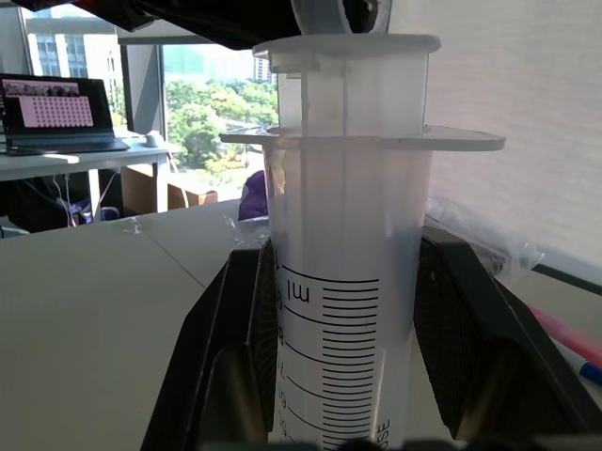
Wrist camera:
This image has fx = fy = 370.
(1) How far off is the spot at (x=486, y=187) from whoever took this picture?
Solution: 67.6 cm.
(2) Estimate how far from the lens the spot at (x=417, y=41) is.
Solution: 7.0 cm.
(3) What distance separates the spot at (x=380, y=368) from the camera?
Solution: 8.7 cm.
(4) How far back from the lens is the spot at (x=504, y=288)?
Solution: 6.8 cm.
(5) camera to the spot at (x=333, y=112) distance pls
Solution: 7.3 cm.
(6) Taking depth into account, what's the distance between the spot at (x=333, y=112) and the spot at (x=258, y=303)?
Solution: 3.9 cm.
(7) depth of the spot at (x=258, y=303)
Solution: 6.8 cm.
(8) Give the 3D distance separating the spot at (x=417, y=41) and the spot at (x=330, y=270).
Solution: 4.8 cm.
